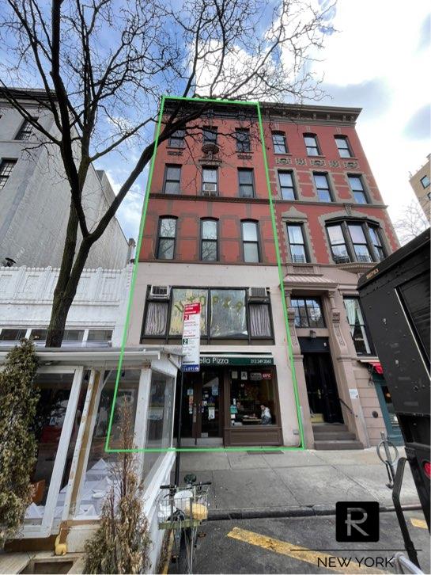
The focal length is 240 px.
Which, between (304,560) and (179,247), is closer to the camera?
(304,560)

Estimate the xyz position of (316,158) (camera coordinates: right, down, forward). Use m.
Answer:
(6.00, -7.66, 14.24)

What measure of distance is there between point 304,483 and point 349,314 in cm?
727

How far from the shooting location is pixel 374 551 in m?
3.57

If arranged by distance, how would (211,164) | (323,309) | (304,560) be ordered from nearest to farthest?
(304,560)
(323,309)
(211,164)

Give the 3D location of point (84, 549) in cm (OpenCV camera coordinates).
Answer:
(-165, 329, 302)

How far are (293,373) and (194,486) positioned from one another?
6.97 meters

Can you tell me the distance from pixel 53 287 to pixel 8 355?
307 inches

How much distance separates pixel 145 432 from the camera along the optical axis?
3.78 meters

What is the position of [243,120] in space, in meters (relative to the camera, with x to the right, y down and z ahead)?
(1.59, -9.53, 13.77)

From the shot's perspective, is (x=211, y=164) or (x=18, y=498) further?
(x=211, y=164)

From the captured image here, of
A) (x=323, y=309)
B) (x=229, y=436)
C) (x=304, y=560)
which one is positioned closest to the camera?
(x=304, y=560)

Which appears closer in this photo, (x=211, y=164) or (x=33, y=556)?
(x=33, y=556)

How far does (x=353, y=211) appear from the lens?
1272 cm

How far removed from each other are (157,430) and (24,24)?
9.21m

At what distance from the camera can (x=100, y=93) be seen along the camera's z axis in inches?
282

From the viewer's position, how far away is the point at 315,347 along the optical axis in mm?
10531

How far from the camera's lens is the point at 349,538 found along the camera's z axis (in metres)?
3.83

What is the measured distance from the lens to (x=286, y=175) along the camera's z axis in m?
13.9

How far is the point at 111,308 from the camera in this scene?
10.2 meters

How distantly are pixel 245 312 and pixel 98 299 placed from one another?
635 centimetres

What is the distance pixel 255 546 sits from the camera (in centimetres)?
375

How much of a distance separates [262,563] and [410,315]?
13.3 feet
